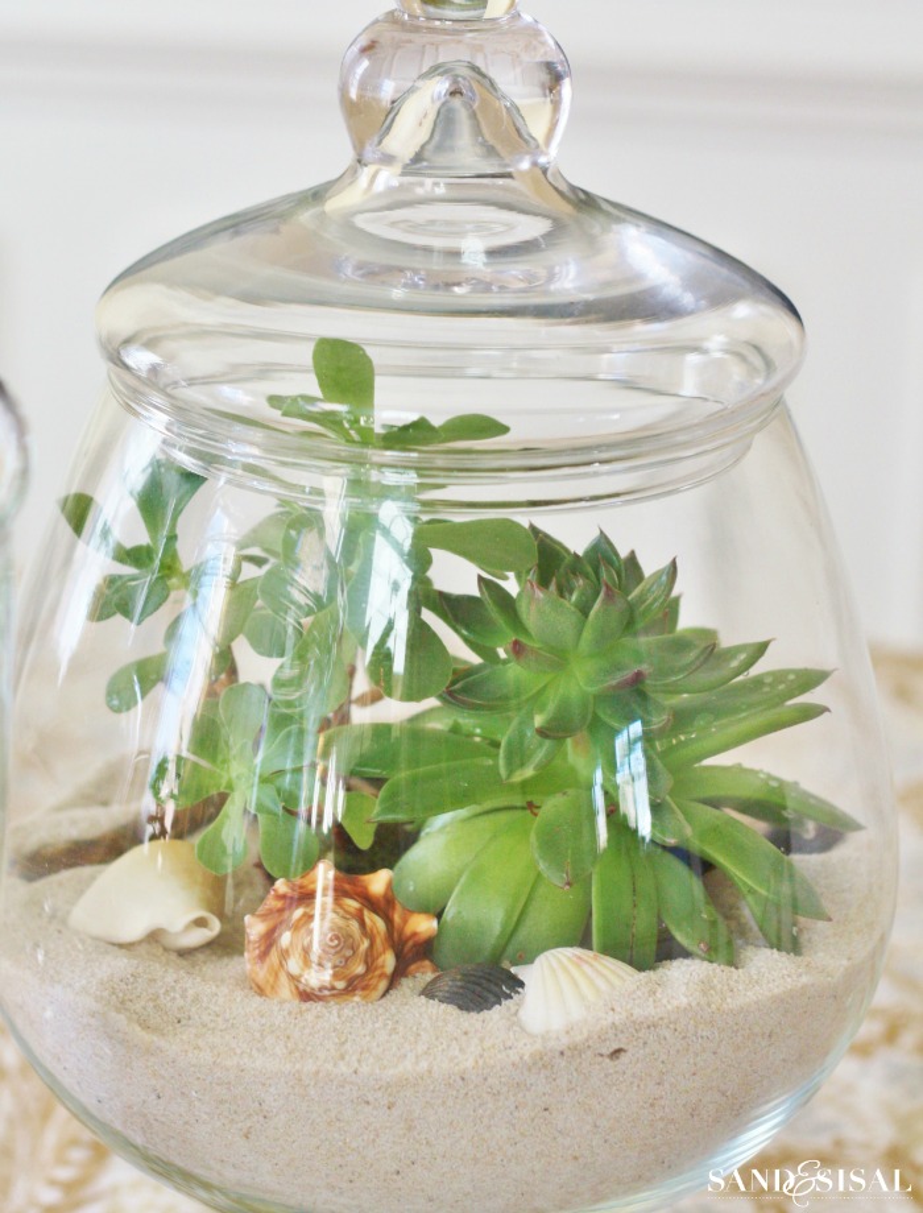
Judging by the image, how wide do you think the seashell @ (335, 938) is? (in inches) A rough figure will do. Say it as you would aloud.
Two inches
What's your best estimate of how long the dark gray shell @ (474, 988) is? (in inches) A rough figure will do. Say it as you would aloud.
One inch
From the camera, how far is the dark gray shell @ (474, 988)? (in inches) A rough figure will do. Say it as you would aloud.
Twenty-two inches
